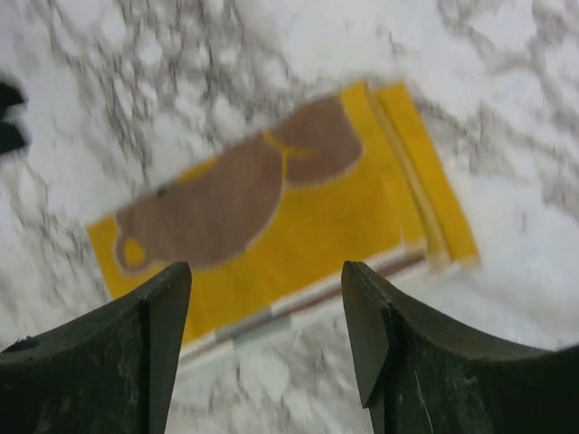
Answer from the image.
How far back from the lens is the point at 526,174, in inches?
I'd say 9.6 in.

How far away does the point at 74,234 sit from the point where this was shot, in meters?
I'd estimate 0.329 m.

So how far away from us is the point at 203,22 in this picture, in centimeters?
Close to 30.2 cm.

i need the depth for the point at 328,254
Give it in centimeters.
Close to 25.6 cm.

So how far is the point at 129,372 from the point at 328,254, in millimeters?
Looks like 179 mm.

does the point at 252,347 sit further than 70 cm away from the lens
nope

